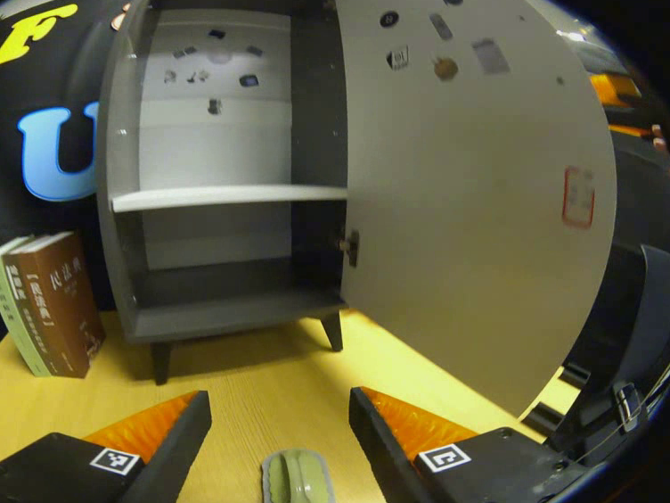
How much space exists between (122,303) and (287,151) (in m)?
0.53

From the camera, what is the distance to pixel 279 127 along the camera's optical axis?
0.62m

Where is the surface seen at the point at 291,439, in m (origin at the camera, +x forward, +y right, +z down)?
(0.299, -0.043, 0.281)

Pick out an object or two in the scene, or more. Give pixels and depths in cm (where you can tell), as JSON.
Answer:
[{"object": "wooden table", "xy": [243, 391], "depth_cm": 37.8}, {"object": "grey cabinet", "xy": [224, 204]}, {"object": "dark chair", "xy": [634, 329]}]

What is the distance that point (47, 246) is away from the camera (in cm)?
26.8

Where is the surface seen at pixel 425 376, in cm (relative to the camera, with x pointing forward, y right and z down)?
(44.8, 17.2, 24.6)

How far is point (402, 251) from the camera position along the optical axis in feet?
1.14

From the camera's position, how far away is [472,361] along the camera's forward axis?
10.08 inches

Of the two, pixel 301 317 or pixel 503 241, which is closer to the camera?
pixel 503 241

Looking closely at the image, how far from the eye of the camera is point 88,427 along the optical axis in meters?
0.21

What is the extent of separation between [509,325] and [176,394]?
45.8 cm

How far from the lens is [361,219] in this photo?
41.2cm

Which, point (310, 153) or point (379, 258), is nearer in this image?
point (379, 258)

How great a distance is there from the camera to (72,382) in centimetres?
28.6

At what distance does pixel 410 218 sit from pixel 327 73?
37.2cm

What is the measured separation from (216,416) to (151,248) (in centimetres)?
41.2

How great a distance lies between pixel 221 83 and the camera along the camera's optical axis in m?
0.52

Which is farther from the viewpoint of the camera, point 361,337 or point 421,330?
point 361,337
